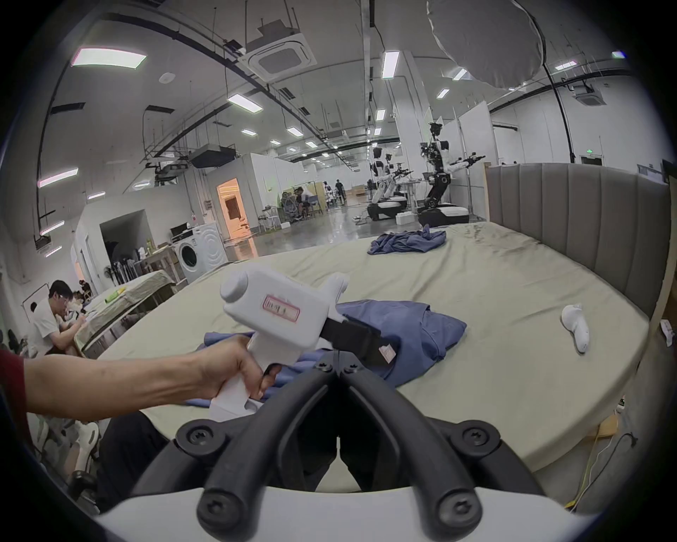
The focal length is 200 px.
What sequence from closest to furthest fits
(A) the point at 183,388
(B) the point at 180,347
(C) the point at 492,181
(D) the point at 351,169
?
(A) the point at 183,388
(B) the point at 180,347
(C) the point at 492,181
(D) the point at 351,169

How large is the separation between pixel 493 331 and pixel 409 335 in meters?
0.186

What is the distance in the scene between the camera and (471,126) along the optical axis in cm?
200.5

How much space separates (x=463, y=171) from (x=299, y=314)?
3879 mm

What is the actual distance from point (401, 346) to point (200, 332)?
579 millimetres

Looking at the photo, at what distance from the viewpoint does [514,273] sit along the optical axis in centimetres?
45.0

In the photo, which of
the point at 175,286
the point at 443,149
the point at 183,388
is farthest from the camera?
the point at 443,149

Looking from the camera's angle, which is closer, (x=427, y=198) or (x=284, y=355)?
(x=284, y=355)

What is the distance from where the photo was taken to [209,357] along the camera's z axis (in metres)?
0.174

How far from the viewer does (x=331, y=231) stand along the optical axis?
411.3 centimetres

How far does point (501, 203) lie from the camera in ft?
2.687

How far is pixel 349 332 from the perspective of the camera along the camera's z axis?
22.3 centimetres

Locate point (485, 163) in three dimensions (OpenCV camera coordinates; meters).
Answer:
(0.884, -0.649, 0.879)

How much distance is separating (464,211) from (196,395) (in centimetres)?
289.5

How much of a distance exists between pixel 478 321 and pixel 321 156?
8.004 m

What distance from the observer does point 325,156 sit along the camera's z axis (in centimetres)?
688.6

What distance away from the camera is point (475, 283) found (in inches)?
18.42

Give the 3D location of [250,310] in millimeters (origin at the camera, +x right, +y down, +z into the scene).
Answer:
(-84, 37, 178)

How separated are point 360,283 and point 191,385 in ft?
1.736

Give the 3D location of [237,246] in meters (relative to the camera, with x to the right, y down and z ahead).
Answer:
(-2.896, -0.716, 5.259)

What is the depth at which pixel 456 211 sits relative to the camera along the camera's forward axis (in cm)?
223.3

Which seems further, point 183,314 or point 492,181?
point 492,181

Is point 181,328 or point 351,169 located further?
point 351,169
